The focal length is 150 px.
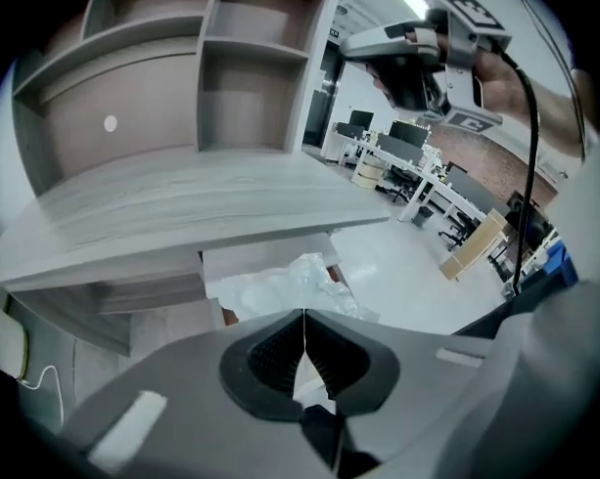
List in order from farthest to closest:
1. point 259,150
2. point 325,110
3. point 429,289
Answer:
point 325,110 → point 429,289 → point 259,150

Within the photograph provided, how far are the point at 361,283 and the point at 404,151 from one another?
6.227 ft

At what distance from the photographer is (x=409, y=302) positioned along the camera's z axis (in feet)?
3.016

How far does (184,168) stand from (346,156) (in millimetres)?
3990

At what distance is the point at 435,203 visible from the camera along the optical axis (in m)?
2.916

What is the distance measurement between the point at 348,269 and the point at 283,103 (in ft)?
3.453

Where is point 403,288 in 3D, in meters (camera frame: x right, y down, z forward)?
(0.825, 0.399, 1.001)

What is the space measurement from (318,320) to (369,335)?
0.033m

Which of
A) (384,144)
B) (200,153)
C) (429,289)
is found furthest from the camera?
(384,144)

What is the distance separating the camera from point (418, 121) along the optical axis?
1.591 m

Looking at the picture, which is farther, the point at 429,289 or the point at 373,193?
the point at 373,193

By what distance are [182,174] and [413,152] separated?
2337 mm

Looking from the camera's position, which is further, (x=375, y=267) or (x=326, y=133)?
(x=326, y=133)

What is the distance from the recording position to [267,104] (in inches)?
14.02

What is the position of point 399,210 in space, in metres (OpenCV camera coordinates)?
(1.590, -0.458, 2.057)

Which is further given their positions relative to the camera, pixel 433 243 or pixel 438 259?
pixel 433 243

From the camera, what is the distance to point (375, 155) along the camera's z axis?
7.086 feet

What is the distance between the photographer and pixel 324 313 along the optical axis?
96 mm

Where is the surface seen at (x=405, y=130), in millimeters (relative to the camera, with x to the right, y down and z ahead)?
(1522, -1578, 1548)

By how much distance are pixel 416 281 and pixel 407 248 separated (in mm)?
422

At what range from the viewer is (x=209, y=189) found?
175 millimetres

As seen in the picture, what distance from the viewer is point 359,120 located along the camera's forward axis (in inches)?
94.62

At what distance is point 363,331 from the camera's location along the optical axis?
0.222ft
